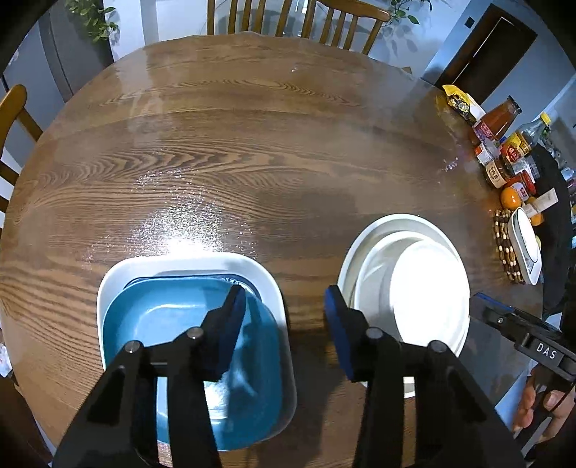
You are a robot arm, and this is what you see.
Estimate the true distance between the spot at column 282, row 82 and the blue dish located at column 172, row 320. No need to be exact. Tell me briefly.
Answer: Straight line: 339mm.
Which is closer to where the photo was taken from, the blue dish located at column 172, row 320 or the spot at column 351, row 328? Answer in a sentence.
Answer: That's the spot at column 351, row 328.
Estimate depth: the spot at column 131, row 115. No need to be exact. Tell me briefly.
Answer: Somewhere near 212mm.
